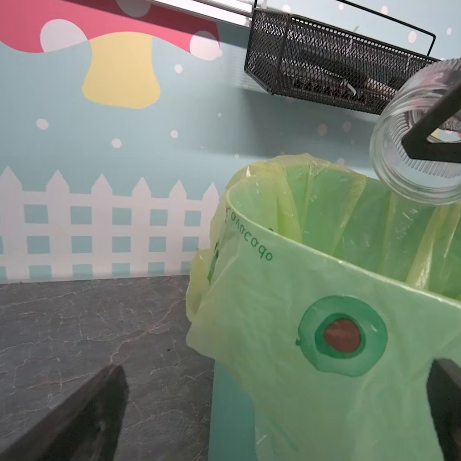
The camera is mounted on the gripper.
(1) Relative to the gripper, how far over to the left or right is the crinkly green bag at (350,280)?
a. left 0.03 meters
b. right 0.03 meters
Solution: b.
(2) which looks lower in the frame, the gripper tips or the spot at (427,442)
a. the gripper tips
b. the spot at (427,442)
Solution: b.
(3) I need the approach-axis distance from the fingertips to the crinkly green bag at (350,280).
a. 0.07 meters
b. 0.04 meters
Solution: b.
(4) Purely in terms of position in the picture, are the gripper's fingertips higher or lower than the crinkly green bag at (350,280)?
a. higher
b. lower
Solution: b.
